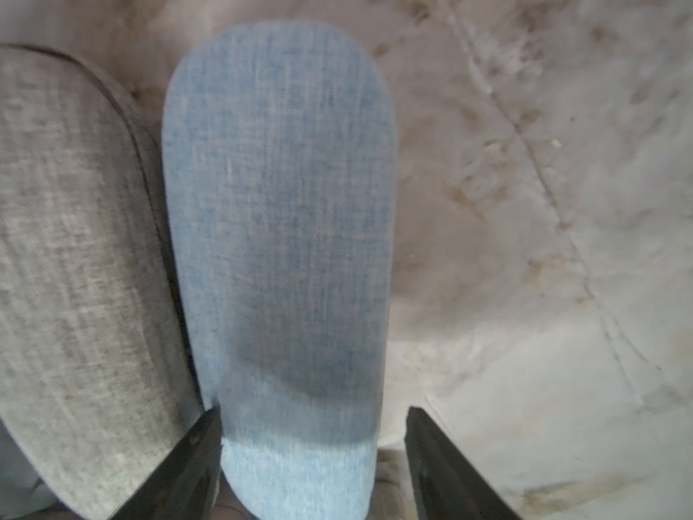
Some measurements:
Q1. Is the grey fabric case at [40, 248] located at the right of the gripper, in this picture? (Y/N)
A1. N

